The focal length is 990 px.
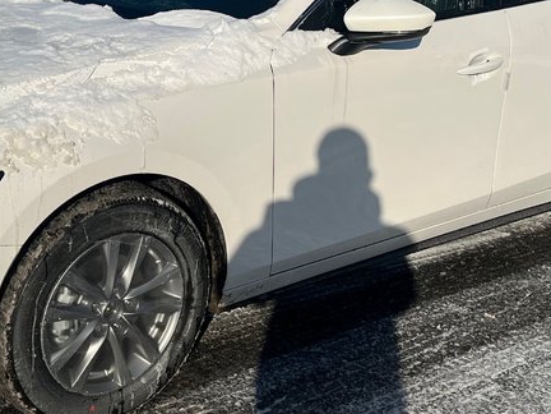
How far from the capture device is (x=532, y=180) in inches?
173

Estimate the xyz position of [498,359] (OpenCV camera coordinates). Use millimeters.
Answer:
(807, 548, 3781)

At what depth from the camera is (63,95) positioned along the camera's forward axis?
2839 mm

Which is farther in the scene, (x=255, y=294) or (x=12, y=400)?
(x=255, y=294)

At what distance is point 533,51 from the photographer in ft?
13.6

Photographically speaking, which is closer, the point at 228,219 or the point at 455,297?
the point at 228,219

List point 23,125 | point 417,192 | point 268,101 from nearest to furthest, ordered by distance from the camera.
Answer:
1. point 23,125
2. point 268,101
3. point 417,192

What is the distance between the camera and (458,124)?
3.91 meters

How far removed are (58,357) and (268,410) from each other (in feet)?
2.48

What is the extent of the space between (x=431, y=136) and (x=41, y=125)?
1.65 meters

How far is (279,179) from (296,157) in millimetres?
98

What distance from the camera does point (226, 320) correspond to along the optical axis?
13.0 ft

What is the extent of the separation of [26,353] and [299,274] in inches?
42.7

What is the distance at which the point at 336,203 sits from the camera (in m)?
3.54

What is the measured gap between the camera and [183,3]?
3607 millimetres

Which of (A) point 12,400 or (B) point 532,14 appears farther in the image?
(B) point 532,14

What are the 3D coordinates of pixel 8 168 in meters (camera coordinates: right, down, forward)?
(-0.73, -0.10, 2.65)

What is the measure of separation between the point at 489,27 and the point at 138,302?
186 cm

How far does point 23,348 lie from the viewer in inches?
112

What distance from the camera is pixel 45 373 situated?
2.92m

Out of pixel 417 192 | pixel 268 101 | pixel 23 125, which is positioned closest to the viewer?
pixel 23 125

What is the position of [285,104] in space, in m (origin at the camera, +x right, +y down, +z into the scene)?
(0.03, -0.34, 3.27)

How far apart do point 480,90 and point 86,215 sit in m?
1.81
